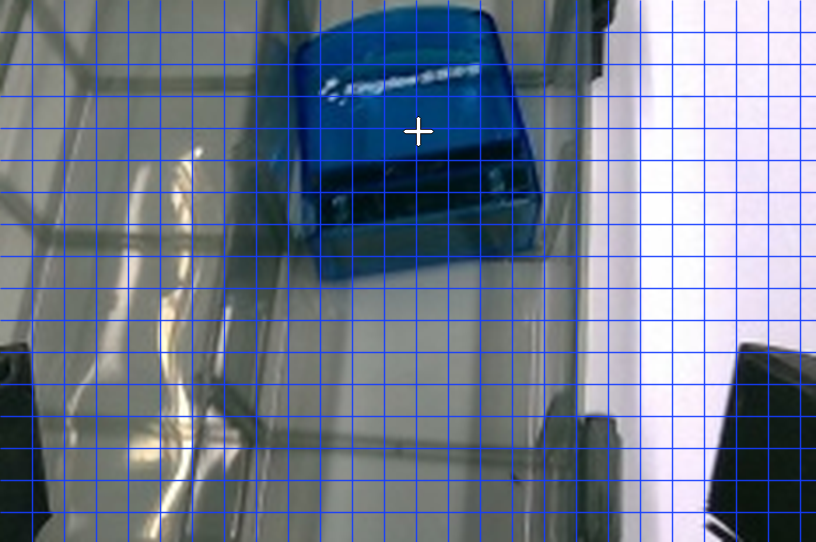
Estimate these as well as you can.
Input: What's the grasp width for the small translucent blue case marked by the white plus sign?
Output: 4.9 centimetres.
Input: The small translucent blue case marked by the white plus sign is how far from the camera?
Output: 16.5 centimetres.
